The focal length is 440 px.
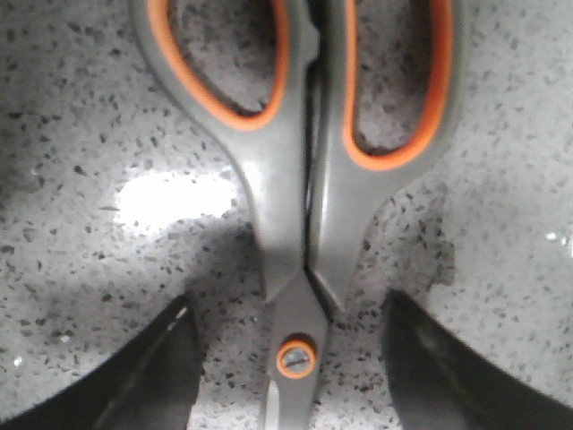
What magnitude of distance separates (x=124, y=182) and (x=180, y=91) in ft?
0.101

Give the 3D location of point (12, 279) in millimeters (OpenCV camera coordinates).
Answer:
(-76, 20, 122)

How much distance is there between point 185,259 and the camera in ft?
0.405

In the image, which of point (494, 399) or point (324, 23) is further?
point (324, 23)

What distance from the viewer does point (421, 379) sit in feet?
0.287

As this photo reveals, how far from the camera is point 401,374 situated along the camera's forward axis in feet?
0.326

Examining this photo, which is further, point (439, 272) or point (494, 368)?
point (439, 272)

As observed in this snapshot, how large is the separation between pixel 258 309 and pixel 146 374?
0.168ft

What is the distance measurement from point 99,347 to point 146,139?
0.061 metres

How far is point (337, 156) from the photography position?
4.29 inches

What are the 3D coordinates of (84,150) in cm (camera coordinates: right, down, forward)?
(-5.4, -1.4, 11.7)

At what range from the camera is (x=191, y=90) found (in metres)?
0.106

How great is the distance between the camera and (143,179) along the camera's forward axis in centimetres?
11.9

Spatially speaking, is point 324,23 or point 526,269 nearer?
point 324,23

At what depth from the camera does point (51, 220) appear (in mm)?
120

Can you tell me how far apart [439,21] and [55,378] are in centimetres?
14.2

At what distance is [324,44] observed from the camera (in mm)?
107
